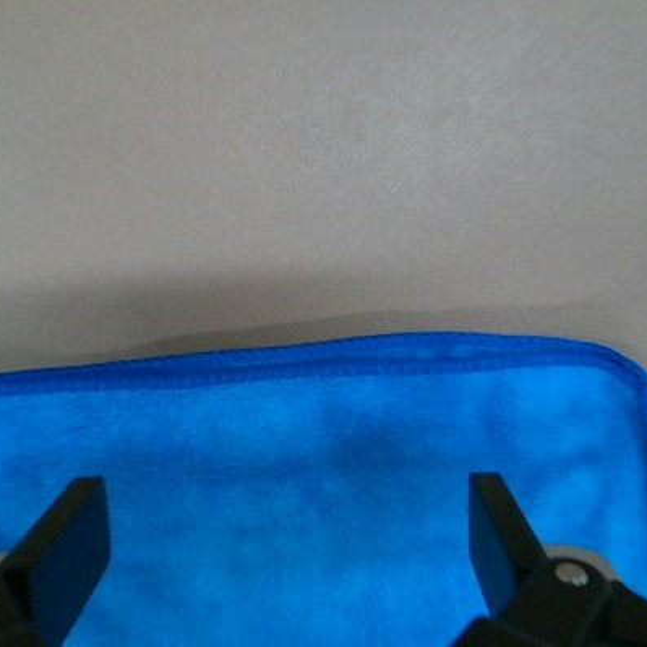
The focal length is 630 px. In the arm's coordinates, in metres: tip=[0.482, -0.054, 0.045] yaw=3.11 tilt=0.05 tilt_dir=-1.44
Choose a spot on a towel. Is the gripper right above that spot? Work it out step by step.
Towel: at (287, 480)
Where the gripper would land: (296, 432)
Error right in the image ≈ -0.003 m
Error up in the image ≈ -0.016 m
Image right, in the arm's axes = (cos(yaw), sin(yaw)) = (cos(3.11), sin(3.11)) = (-1.000, 0.032)
Image up, in the arm's axes = (-sin(yaw), cos(yaw)) = (-0.032, -1.000)
Move = error right · image right + error up · image up = -0.003 · (-1.000, 0.032) + (-0.016) · (-0.032, -1.000) = (0.004, 0.016) m
New position = tip + move = (0.482, -0.054) + (0.004, 0.016) = (0.486, -0.038) m
Length of the move = √(0.004² + 0.016²) = 0.016 m
Lined up (within 0.02 m)? 0.016 < 0.02, so yes
